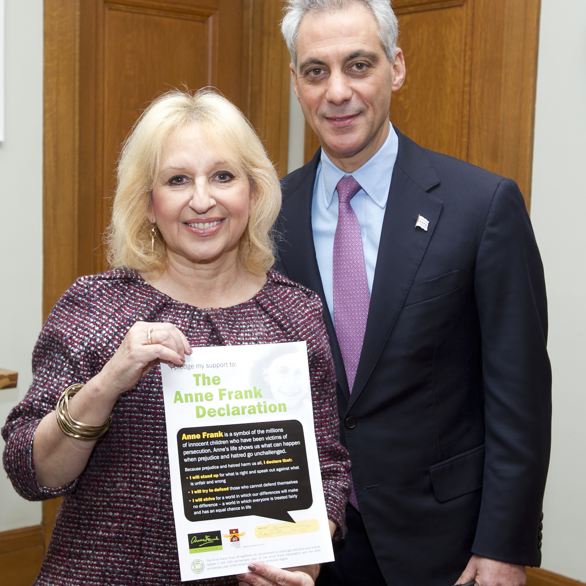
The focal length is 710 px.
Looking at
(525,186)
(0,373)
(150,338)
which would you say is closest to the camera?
(150,338)

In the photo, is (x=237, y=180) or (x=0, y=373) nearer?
(x=237, y=180)

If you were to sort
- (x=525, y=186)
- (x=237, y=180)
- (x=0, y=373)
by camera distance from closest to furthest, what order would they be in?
1. (x=237, y=180)
2. (x=0, y=373)
3. (x=525, y=186)

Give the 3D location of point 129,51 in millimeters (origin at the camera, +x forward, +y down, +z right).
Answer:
(3570, -1223, -827)

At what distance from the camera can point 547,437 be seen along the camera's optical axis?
169 cm

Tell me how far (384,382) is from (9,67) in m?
2.32

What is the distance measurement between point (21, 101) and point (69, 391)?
7.34 ft

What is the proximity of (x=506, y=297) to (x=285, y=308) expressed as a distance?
52 cm

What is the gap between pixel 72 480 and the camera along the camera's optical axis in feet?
4.24

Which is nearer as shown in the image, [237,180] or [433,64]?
[237,180]

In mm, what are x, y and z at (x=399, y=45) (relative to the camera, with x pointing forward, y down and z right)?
(3285, -1153, 497)

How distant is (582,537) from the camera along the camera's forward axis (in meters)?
2.82

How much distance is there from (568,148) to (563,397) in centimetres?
99

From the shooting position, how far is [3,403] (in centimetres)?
315

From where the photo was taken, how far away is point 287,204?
1908mm

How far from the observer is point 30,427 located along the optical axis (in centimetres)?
129

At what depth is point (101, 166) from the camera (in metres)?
3.54

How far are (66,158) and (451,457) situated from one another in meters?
2.33

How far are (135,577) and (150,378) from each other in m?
0.37

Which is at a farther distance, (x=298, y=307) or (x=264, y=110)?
(x=264, y=110)

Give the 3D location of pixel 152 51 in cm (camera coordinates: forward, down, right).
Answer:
(364, -125, -73)

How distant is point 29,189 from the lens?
3.15 meters

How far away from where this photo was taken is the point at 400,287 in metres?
1.65
